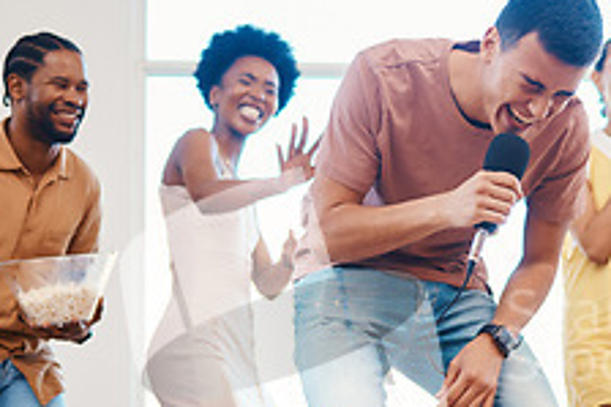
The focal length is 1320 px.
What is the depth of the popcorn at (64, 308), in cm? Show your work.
Edge pixels: (20, 308), (102, 295)
True size: about 16.3 cm
Size in pixels = sqrt((102 - 20)^2 + (308 - 295)^2) = 83 px
Depth = focal length * true size / size in pixels = 1320 * 16.3 / 83 = 259.2 cm
